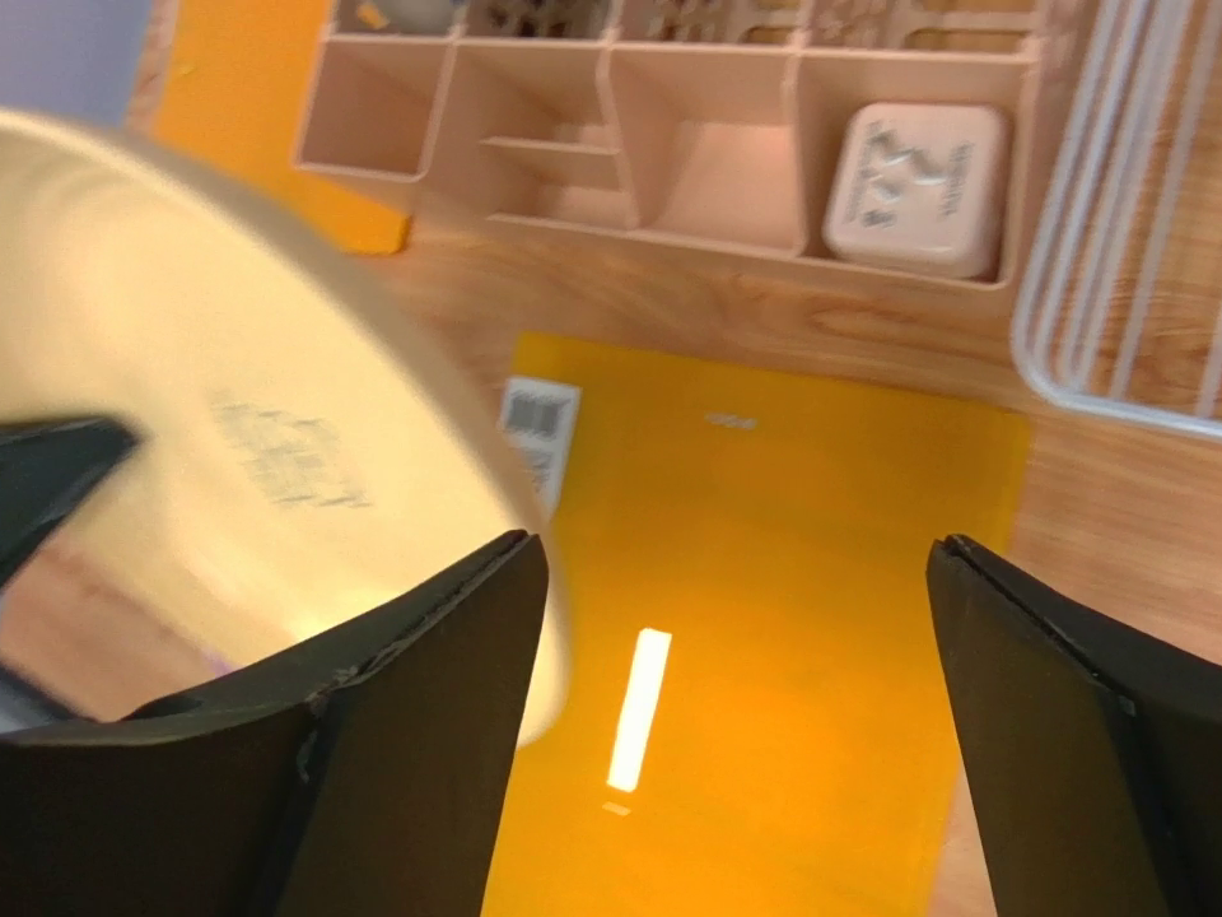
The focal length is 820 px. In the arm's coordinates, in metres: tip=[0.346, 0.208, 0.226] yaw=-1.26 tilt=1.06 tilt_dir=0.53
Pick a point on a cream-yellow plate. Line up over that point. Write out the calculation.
Cream-yellow plate: at (148, 303)
Going straight down, the gripper lands at: (926, 558)
Error right in the image ≈ -0.153 m
Error up in the image ≈ 0.064 m
Image right, in the arm's axes = (cos(yaw), sin(yaw)) = (cos(-1.26), sin(-1.26)) = (0.306, -0.952)
Image up, in the arm's axes = (-sin(yaw), cos(yaw)) = (0.952, 0.306)
Move = error right * image right + error up * image up = -0.153 * (0.306, -0.952) + 0.064 * (0.952, 0.306) = (0.014, 0.165) m
Goal = tip + move = (0.346, 0.208) + (0.014, 0.165) = (0.360, 0.373) m
Distance to move = sqrt(0.014^2 + 0.165^2) = 0.166 m
Already lined up (within 0.02 m)? 0.166 >= 0.02, so no
